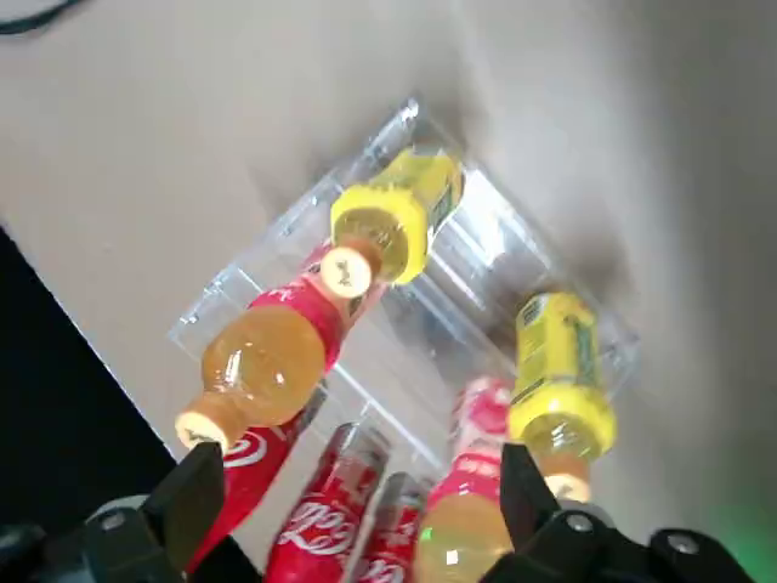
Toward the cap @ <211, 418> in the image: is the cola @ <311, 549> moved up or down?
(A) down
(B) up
B
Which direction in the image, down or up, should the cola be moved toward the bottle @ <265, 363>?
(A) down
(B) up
B
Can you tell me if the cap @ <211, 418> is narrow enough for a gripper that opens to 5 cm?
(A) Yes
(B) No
A
